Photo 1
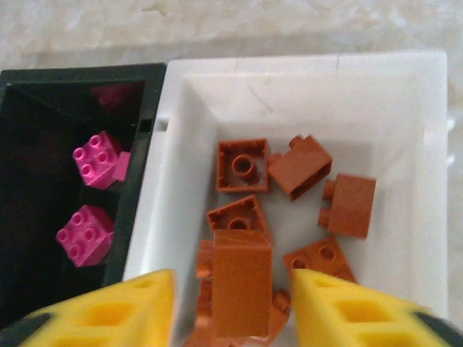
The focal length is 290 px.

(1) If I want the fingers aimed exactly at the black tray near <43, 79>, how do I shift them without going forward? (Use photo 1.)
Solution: Before approaching the black tray near <43, 79>, the arm must first move 0.111 m to the left and 0.052 m up.
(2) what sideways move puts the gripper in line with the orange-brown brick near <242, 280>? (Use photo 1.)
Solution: I need to move sideways to line up with the orange-brown brick near <242, 280>, and the move is 0.003 m to the right.
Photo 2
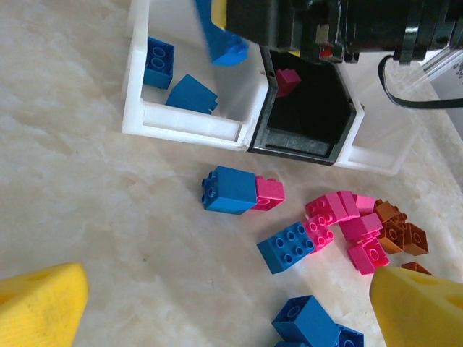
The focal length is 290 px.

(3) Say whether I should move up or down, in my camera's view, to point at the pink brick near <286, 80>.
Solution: For the fingers to point right at the pink brick near <286, 80>, the wrist-cam view says move up.
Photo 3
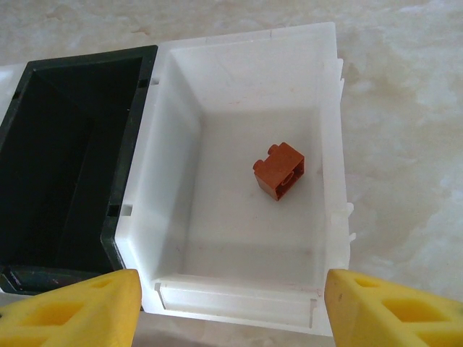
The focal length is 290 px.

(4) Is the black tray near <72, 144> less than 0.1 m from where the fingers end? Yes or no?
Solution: No.
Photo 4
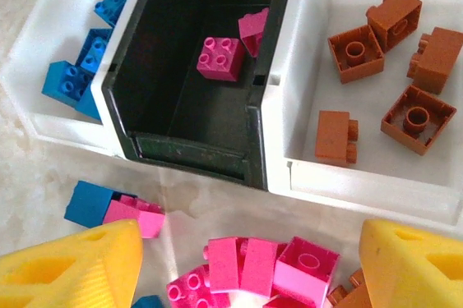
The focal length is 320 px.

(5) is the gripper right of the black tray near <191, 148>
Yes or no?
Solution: Yes.
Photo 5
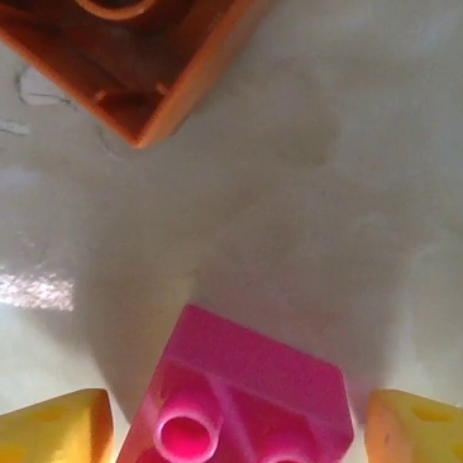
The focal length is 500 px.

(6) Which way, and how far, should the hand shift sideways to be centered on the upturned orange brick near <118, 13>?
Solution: With respect to the gripper tips, the lateral displacement of the upturned orange brick near <118, 13> is 0.015 m to the left.
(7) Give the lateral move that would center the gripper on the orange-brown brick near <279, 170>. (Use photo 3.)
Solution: The horizontal offset in the image from the tool tip to the orange-brown brick near <279, 170> is 0.033 m to the right.
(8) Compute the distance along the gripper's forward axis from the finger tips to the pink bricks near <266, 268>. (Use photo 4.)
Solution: Looking down the gripper's axis, the fingertips are behind the pink bricks near <266, 268> by 0.065 m.
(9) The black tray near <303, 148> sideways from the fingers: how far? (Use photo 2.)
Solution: Lining my fingers up with the black tray near <303, 148> takes a sideways move of 0.082 m to the right.
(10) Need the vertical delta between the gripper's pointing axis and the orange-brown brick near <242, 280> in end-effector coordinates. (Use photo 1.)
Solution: The vertical component of the orange-brown brick near <242, 280>'s offset from the gripper axis, in the wrist image, is 0.007 m up.
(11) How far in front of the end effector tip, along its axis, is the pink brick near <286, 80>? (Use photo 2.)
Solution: The forward offset of the pink brick near <286, 80> from the gripper's fingertips along the approach axis is 0.312 m.
